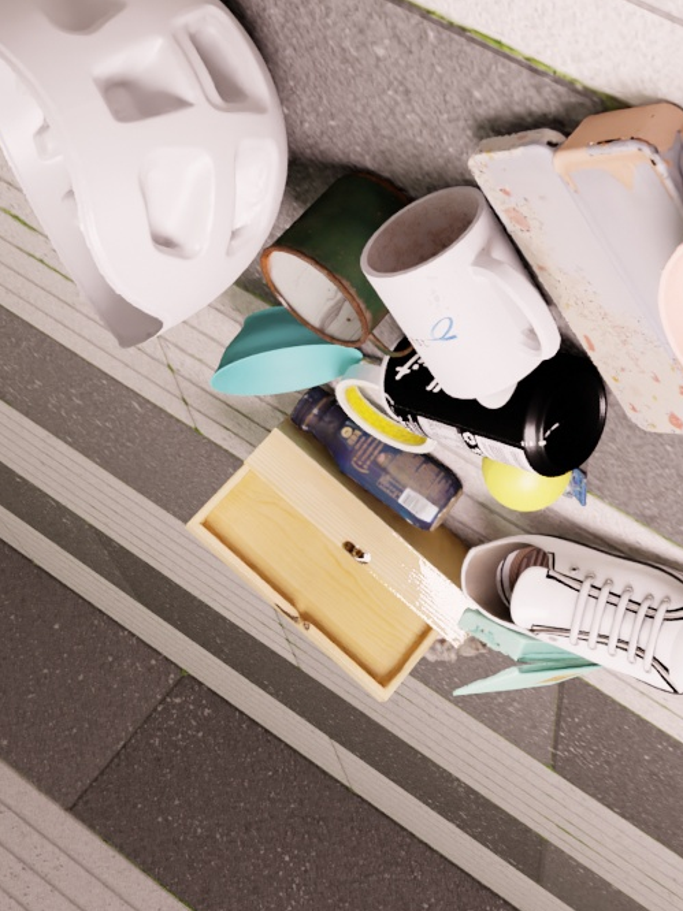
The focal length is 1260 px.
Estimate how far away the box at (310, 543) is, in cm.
115.9
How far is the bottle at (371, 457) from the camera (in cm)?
108.7
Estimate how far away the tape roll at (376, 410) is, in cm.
102.4
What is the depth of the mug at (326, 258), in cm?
81.2
